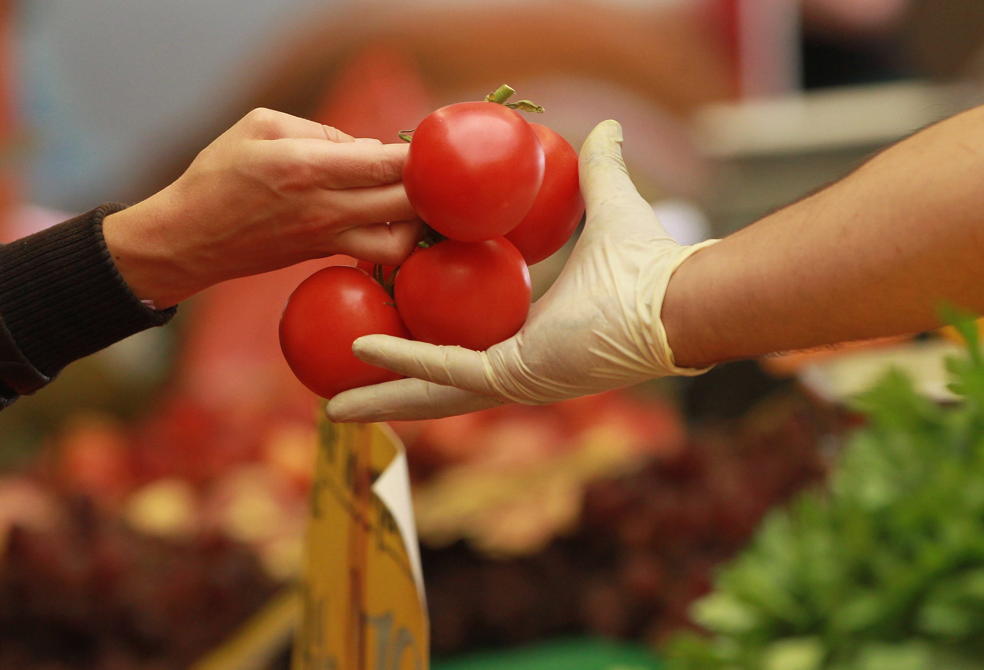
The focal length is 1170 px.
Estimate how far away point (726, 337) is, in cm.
57.1
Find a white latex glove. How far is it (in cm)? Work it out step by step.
Position in the image: (560, 325)
Opposite edges: (333, 419), (710, 242)
Size in pixels = sqrt((710 - 333)^2 + (419 - 242)^2) = 416 px
Actual size ≈ 21.0 cm
Depth = focal length * actual size / size in pixels = 1170 * 21.0 / 416 = 59.1 cm
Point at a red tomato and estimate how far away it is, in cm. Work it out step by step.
Position in the image: (473, 170)
Opposite edges: (434, 228), (513, 111)
Size in pixels = sqrt((513 - 434)^2 + (228 - 111)^2) = 141 px
Actual size ≈ 6.4 cm
Depth = focal length * actual size / size in pixels = 1170 * 6.4 / 141 = 53.1 cm
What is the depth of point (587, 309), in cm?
59.0
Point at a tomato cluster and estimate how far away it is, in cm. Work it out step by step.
Position in the image: (461, 255)
Opposite edges: (307, 385), (555, 134)
Size in pixels = sqrt((555 - 307)^2 + (385 - 134)^2) = 353 px
Actual size ≈ 17.1 cm
Depth = focal length * actual size / size in pixels = 1170 * 17.1 / 353 = 56.7 cm
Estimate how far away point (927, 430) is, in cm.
63.9
